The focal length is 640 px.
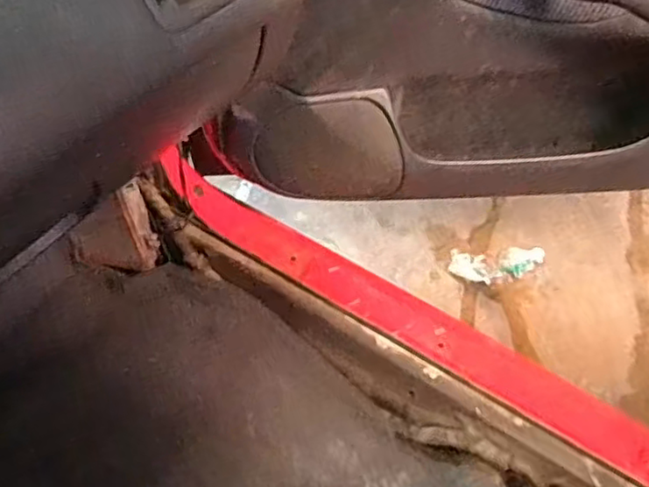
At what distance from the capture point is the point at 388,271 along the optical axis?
120.2cm

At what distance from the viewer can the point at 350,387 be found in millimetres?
844

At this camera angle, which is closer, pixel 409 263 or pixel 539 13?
pixel 539 13

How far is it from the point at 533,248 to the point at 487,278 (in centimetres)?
11.2

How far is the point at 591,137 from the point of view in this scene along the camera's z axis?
87.3 centimetres

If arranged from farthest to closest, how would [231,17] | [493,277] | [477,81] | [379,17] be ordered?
[493,277] → [477,81] → [379,17] → [231,17]

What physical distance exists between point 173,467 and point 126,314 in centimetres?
19.3

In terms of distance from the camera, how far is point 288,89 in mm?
735

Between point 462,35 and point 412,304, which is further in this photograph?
point 412,304

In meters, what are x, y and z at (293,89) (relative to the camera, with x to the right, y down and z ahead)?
(-0.036, -0.180, 0.734)

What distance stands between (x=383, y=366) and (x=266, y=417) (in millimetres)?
151

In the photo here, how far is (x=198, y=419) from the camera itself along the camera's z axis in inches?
30.93

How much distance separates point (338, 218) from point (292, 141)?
47.3cm

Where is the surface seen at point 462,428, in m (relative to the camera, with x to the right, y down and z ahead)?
(0.149, 0.199, 0.784)

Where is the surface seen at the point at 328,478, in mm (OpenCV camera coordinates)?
(-1, 263, 800)

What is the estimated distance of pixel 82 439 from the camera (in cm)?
73.3

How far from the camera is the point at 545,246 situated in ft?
4.07

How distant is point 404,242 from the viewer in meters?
1.25

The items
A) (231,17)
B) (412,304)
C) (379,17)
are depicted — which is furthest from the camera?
(412,304)

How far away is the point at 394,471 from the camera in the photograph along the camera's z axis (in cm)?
82.4

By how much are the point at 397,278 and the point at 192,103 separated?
0.79m

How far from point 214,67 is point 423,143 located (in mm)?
482

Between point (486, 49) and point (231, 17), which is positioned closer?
point (231, 17)
